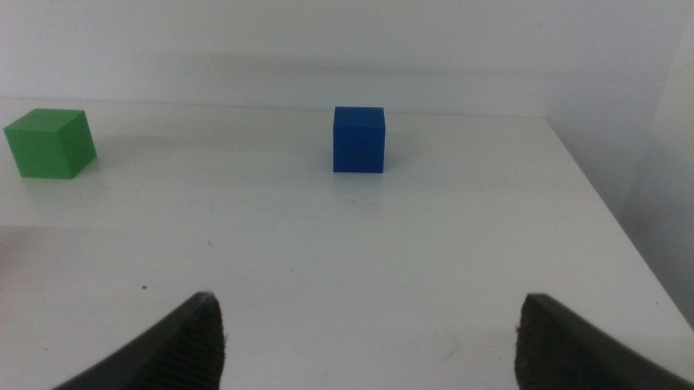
<question>The green cube seen at 49,135 should sit in the middle of the final image. Trimming is not allowed, only adding canvas: which side, right or left?
A) right
B) left</question>
<answer>B</answer>
<question>Sweeping your gaze from the left side of the picture, which of the blue cube seen at 360,120 or the green cube seen at 49,135 would you notice later?
A) the green cube
B) the blue cube</question>
<answer>B</answer>
